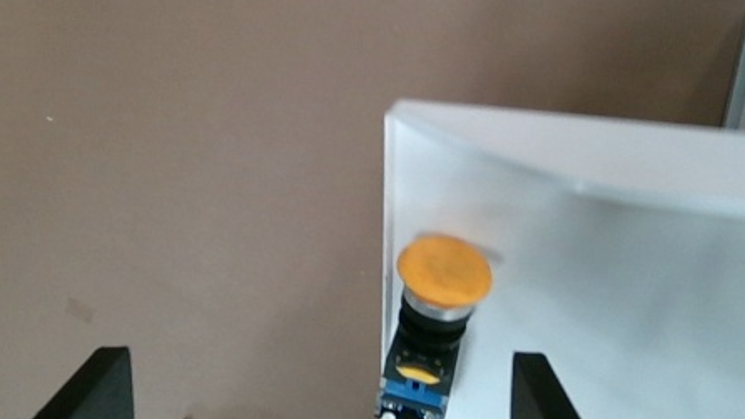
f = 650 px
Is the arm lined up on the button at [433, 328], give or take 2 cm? No
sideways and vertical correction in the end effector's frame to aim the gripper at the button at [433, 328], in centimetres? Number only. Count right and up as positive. [3.8, -3.2]
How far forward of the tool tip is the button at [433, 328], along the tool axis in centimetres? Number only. 9.9
